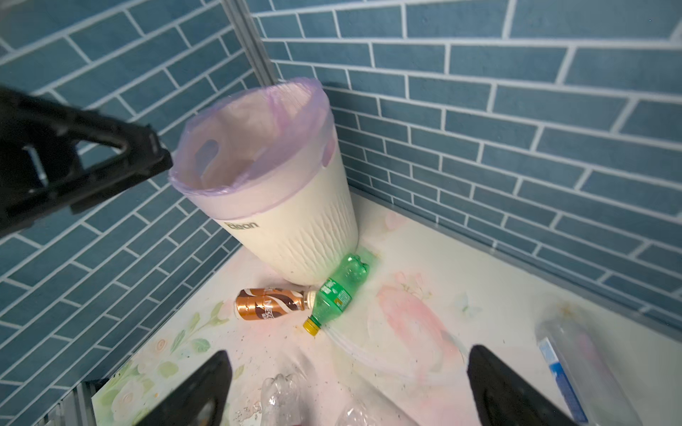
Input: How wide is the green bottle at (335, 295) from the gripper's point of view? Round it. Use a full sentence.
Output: The real-world width of the green bottle at (335, 295) is close to 2 inches.
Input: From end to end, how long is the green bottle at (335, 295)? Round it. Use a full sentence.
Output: Measured end to end, the green bottle at (335, 295) is approximately 6 inches.
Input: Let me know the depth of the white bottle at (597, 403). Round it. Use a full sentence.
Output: The white bottle at (597, 403) lies at roughly 11 inches from the camera.
